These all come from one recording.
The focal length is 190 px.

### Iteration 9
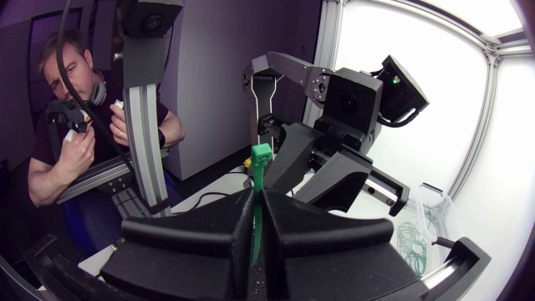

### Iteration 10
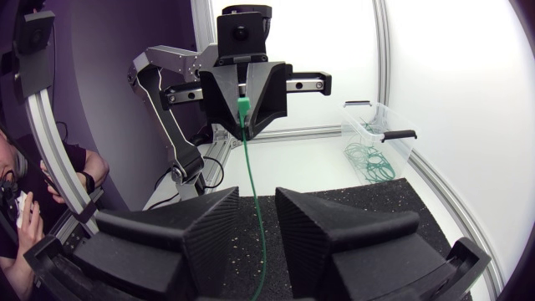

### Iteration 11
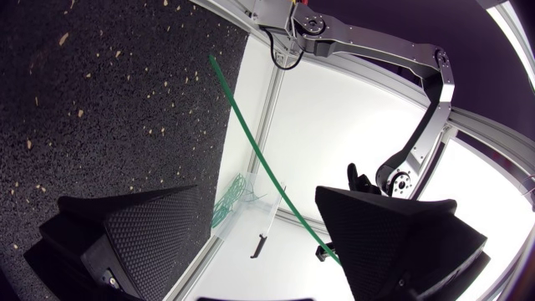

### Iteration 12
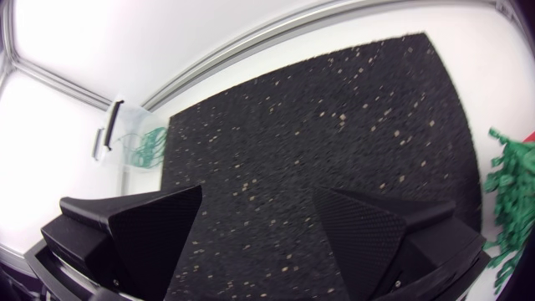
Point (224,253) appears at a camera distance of 0.26 metres.
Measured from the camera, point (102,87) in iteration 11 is 0.11 metres away.
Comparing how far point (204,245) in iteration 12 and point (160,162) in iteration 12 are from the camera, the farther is point (160,162) in iteration 12.
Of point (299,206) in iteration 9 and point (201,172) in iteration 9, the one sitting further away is point (201,172) in iteration 9.
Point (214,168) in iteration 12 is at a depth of 0.32 metres.
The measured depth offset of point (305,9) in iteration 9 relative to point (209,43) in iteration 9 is 0.91 metres.
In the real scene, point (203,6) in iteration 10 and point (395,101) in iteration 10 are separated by 0.88 metres, point to point.
